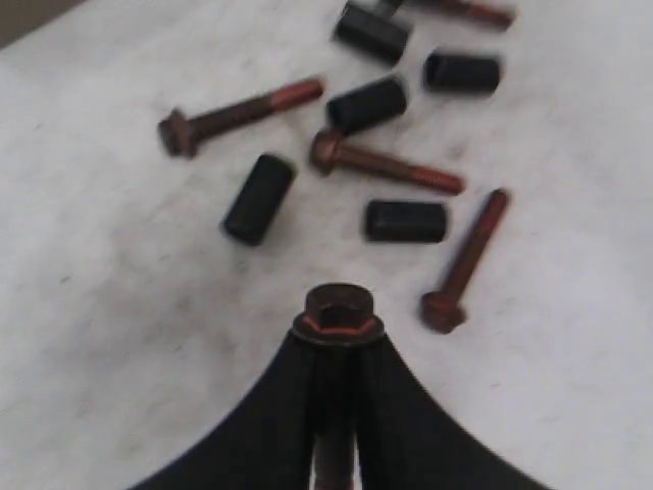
The rusty bolt at (339, 313) is how far from the camera?
=> 4.1 inches
For this image, determine the depth of pixel (251, 457).
=> 2.6 inches
Roughly how far is the rusty bolt at (339, 313) from pixel (68, 356) in the actual scene?
=> 5.0 inches
whats closer to the camera pixel (274, 53) or pixel (202, 317)
=> pixel (202, 317)
Which is at a greater distance from the camera, pixel (434, 76) or pixel (68, 356)?
=> pixel (434, 76)
